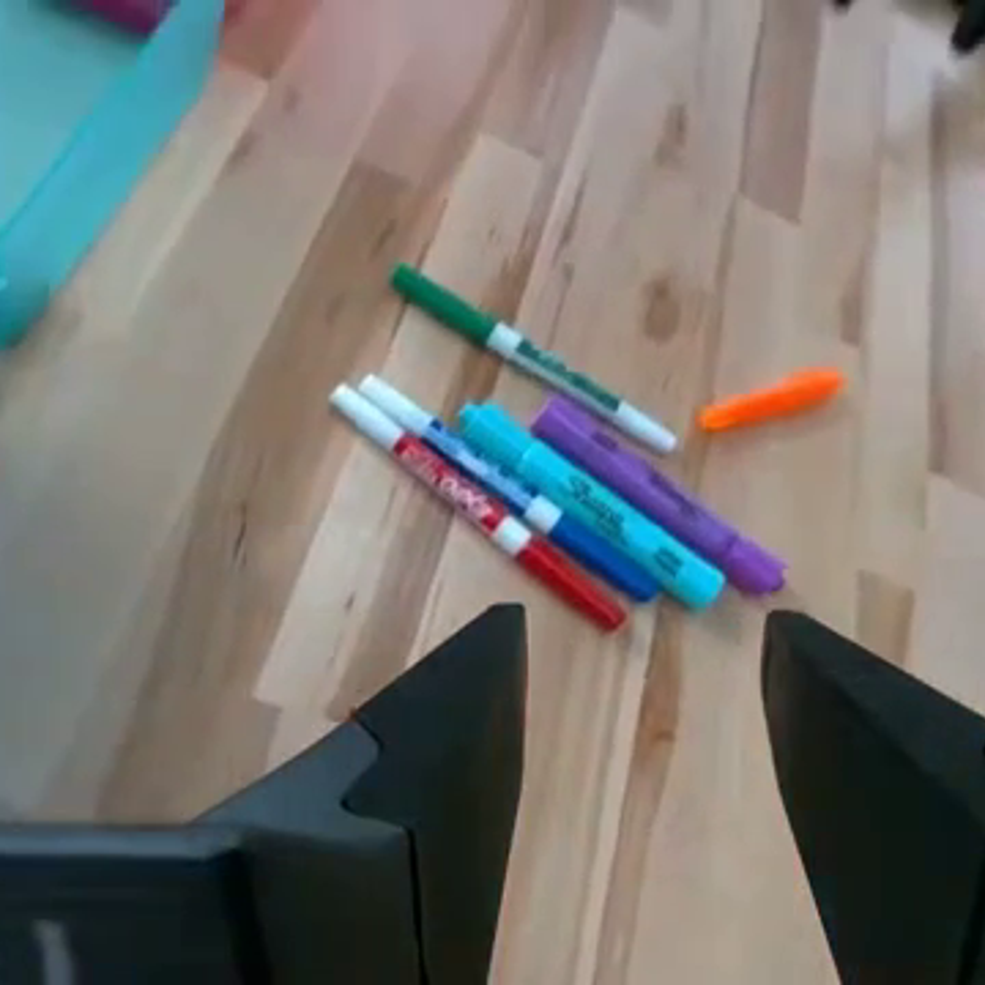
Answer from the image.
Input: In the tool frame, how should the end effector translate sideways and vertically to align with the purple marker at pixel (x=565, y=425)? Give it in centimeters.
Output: 1.7 left, 3.7 down
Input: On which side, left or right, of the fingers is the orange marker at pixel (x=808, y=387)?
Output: right
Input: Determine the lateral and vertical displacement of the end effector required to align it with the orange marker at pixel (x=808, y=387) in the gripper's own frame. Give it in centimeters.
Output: 9.7 right, 3.8 down
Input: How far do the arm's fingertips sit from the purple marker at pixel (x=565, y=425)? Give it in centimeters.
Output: 24.6
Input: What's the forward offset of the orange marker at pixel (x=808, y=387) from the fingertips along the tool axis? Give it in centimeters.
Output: 31.7
